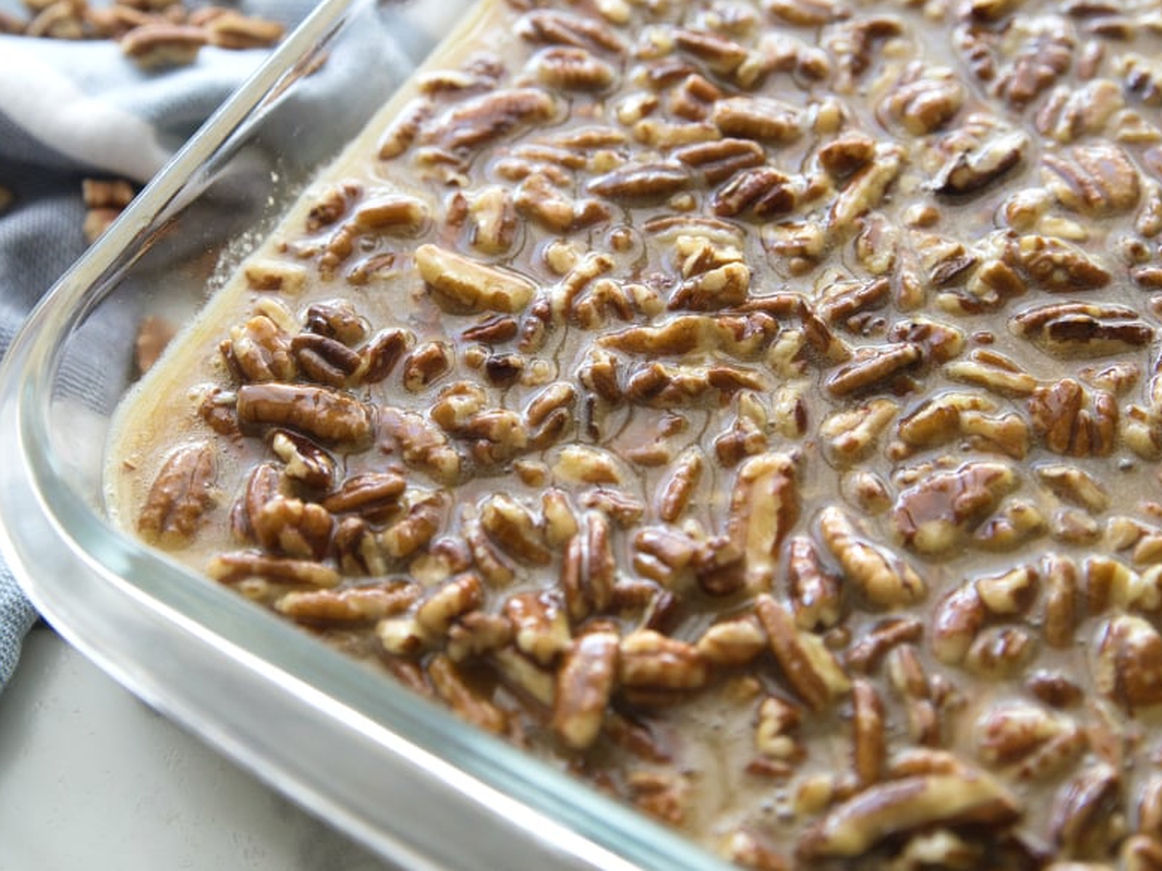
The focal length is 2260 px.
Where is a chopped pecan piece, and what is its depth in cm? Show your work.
Location: (909, 811)
Edges: (803, 837), (1008, 792)
Span in the image = √((1008 - 803)² + (837 - 792)²) = 210 px
Actual span ≈ 2.4 cm
Distance from the camera = focal length · actual span / span in the image = 2260 · 2.4 / 210 = 25.8 cm
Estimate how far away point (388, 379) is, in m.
0.310
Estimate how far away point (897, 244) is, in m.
0.319
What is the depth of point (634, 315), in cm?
31.3
